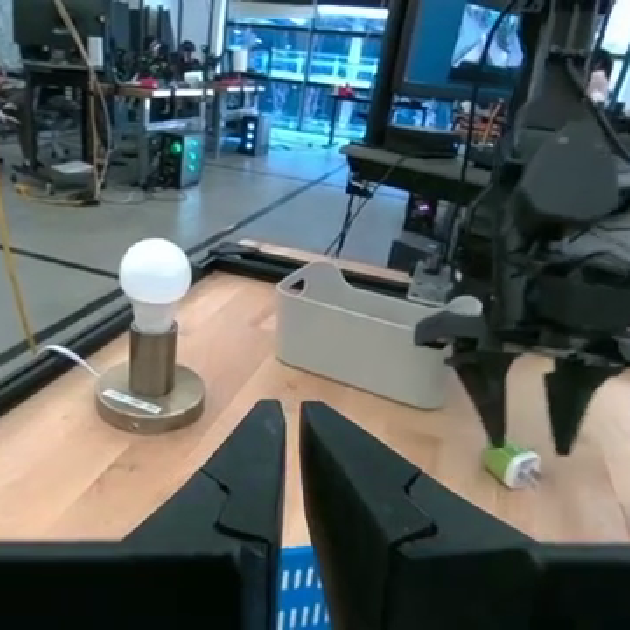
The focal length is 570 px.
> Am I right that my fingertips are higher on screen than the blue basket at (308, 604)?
yes
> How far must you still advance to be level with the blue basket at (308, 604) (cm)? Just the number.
14.3
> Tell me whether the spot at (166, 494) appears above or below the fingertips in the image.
below
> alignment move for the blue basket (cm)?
right 2.9 / down 19.8
